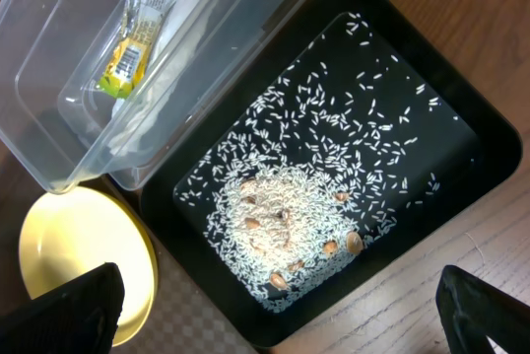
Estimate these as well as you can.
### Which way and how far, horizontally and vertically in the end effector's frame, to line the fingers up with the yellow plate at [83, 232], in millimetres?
Move 223 mm to the left and 139 mm down.

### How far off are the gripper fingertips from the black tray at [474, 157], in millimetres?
The black tray at [474, 157] is 226 mm away.

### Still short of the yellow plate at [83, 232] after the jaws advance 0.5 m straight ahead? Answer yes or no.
no

